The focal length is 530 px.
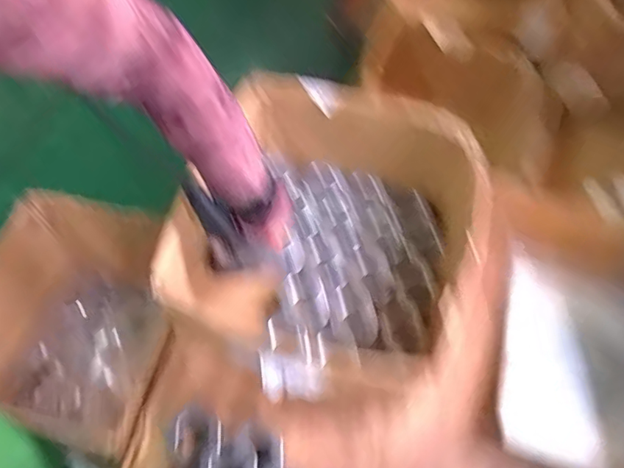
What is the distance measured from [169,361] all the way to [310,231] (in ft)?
0.84

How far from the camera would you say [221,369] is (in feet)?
2.18

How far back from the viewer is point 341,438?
63.8 cm

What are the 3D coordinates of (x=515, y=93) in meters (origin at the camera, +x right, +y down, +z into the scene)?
(0.372, -0.258, 0.973)

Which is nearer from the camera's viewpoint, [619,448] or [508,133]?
[619,448]

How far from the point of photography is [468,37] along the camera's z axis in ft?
3.28

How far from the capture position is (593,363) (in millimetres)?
701

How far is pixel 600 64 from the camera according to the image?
1.03m

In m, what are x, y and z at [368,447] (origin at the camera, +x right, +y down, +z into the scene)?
(0.068, 0.256, 0.638)

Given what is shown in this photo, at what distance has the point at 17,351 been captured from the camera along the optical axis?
84.7 cm

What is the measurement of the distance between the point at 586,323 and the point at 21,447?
74.1 centimetres

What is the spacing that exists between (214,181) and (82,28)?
201 millimetres

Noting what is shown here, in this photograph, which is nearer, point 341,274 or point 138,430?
point 138,430

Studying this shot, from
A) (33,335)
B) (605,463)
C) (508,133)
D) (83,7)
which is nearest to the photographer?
(83,7)

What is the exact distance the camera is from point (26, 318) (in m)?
0.87

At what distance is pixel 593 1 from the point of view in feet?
3.21

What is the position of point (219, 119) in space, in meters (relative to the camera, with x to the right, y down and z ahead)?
(-0.077, -0.095, 0.443)

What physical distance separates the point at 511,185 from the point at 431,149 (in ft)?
0.87

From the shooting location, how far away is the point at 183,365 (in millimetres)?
668

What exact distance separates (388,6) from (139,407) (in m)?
0.85

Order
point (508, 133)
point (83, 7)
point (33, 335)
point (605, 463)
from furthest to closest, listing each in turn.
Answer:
point (508, 133) > point (33, 335) > point (605, 463) > point (83, 7)

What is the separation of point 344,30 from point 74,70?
1246mm
